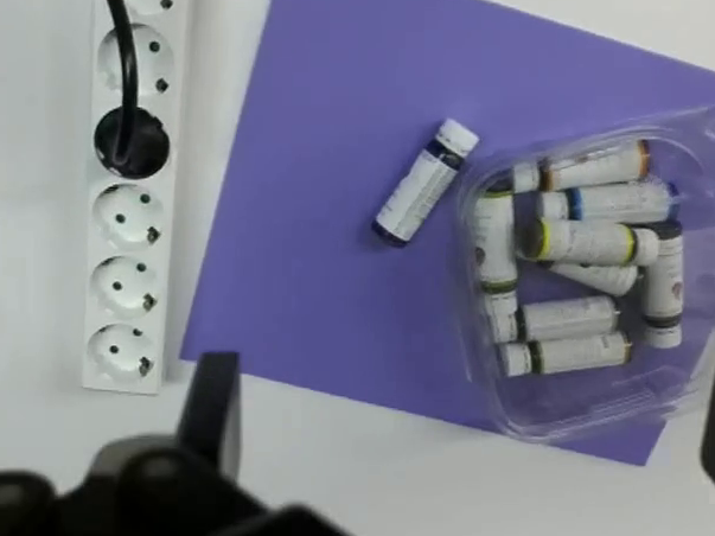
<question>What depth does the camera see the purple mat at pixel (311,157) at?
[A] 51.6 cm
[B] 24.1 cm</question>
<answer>A</answer>
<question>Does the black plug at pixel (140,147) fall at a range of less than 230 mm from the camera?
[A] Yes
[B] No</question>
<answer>B</answer>
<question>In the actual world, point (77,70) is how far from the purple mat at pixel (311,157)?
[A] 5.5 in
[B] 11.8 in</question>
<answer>A</answer>
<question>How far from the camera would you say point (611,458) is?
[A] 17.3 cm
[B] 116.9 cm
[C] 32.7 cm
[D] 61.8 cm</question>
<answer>D</answer>
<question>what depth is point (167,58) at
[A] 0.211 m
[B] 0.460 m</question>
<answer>B</answer>
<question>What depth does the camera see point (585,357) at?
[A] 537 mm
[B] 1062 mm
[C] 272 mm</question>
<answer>A</answer>
